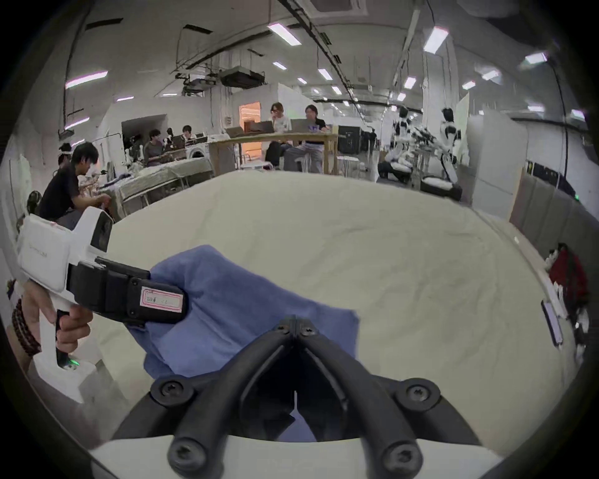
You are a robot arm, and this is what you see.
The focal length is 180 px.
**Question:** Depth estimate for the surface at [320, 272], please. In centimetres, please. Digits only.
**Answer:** 31.0

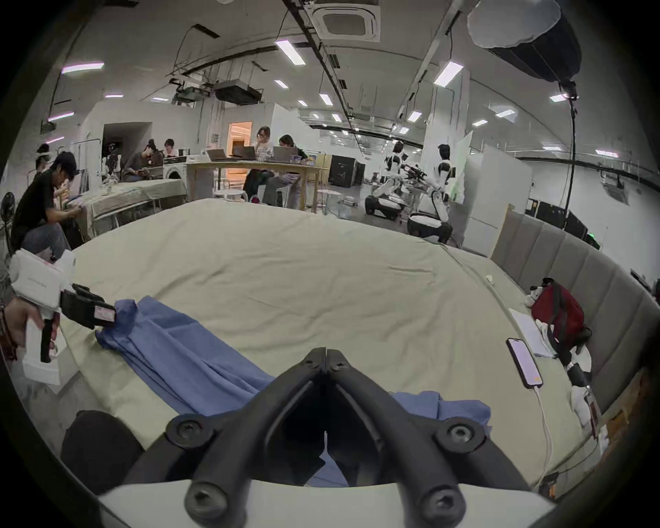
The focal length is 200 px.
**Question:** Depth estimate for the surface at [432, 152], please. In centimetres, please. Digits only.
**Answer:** 450.6

